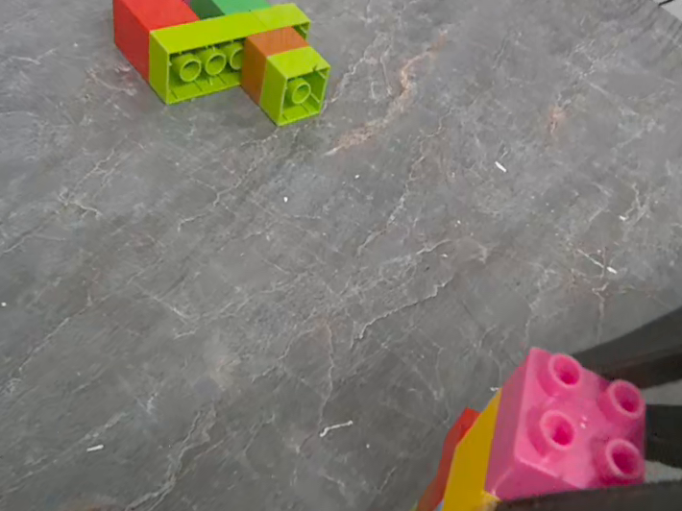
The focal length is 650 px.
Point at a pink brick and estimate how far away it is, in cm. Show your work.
Position in the image: (569, 428)
Edge pixels: (564, 491), (568, 356)
Size in the image = √((568 - 564)² + (491 - 356)²) = 135 px
True size ≈ 3.1 cm
Depth = focal length × true size / size in the image = 650 × 3.1 / 135 = 14.9 cm
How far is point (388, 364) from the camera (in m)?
0.29
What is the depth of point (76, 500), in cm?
22.5
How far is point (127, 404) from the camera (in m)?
0.25
